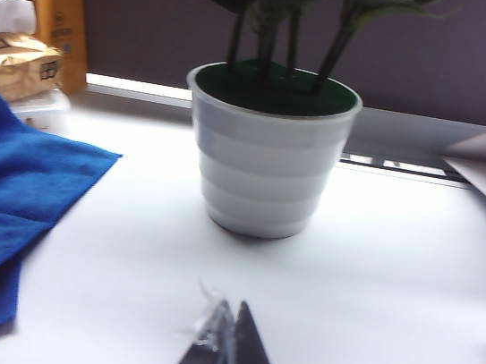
Q1. For the next grasp on the blue cloth @ [23, 199], shift left or shift right? Tell me briefly.
A1. For the blue cloth @ [23, 199], it's left.

Q2. From this vantage point, how far off is the blue cloth @ [23, 199]? Tell me briefly.
A2. The camera is 37.5 centimetres from the blue cloth @ [23, 199].

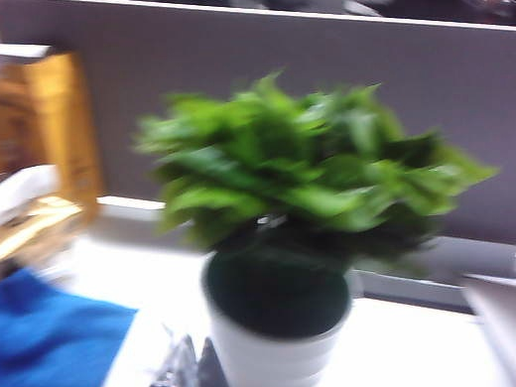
Q3. For the next grasp on the white plant pot @ [274, 357], shift left or shift right? Tell me briefly.
A3. For the white plant pot @ [274, 357], it's right.

Q4. From this vantage point, how far off is the white plant pot @ [274, 357]? Tell me briefly.
A4. The camera is 39.0 centimetres from the white plant pot @ [274, 357].

